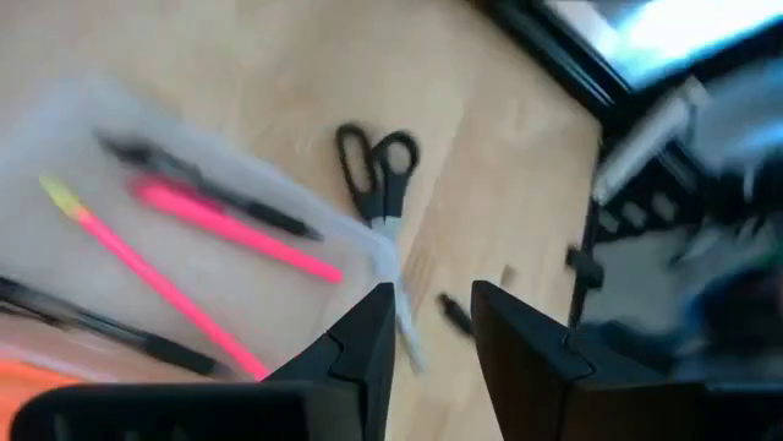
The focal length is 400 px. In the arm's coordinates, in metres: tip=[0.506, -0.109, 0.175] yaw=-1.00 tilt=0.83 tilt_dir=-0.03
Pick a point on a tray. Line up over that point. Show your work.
Tray: at (74, 135)
Spot straight below the gripper: (271, 323)
Gap right in the image ≈ -0.118 m
Gap up in the image ≈ 0.098 m
Image right, in the arm's axes = (cos(yaw), sin(yaw)) = (cos(-1.00), sin(-1.00)) = (0.540, -0.841)
Image up, in the arm's axes = (-sin(yaw), cos(yaw)) = (0.841, 0.540)
Move = gap right · image right + gap up · image up = -0.118 · (0.540, -0.841) + 0.098 · (0.841, 0.540) = (0.019, 0.152) m
Goal = tip + move = (0.506, -0.109) + (0.019, 0.152) = (0.525, 0.043) m
Distance to move = √(0.019² + 0.152²) = 0.153 m
Lined up to begin with (within 0.02 m)? 0.153 ≥ 0.02, so no
